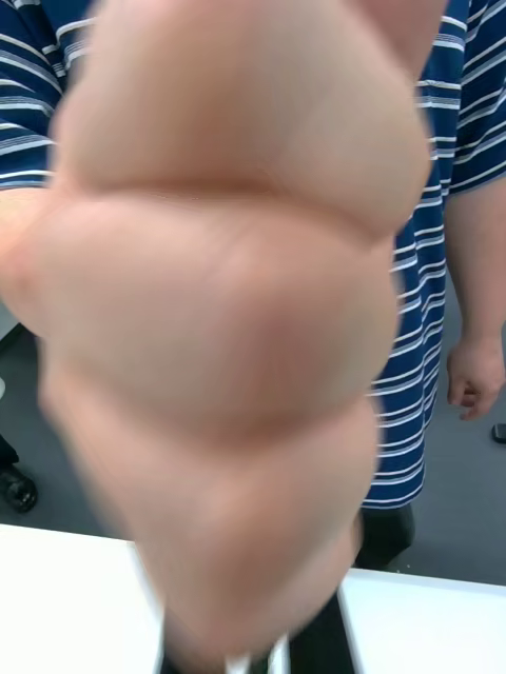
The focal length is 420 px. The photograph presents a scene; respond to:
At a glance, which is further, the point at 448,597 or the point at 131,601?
the point at 131,601

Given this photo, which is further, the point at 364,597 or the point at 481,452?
the point at 481,452

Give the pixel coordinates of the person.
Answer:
(464, 106)

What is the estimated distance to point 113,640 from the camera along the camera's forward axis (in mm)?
463

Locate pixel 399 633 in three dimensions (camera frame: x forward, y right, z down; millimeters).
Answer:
(405, 150, 292)

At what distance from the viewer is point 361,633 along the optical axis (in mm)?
412

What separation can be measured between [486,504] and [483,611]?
916mm

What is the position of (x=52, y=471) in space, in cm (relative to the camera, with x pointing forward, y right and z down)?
(162.9, -77.3, 52.7)

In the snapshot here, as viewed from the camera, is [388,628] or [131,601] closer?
[388,628]

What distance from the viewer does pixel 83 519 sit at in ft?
4.682

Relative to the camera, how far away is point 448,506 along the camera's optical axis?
119.4 centimetres

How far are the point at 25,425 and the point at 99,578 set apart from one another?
5.208 ft

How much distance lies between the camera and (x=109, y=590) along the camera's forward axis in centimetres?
50.8

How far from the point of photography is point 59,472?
1.615m

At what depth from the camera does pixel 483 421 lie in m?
1.368

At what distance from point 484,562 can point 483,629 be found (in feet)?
2.746

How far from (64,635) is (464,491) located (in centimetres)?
113.1

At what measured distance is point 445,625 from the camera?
1.315 ft
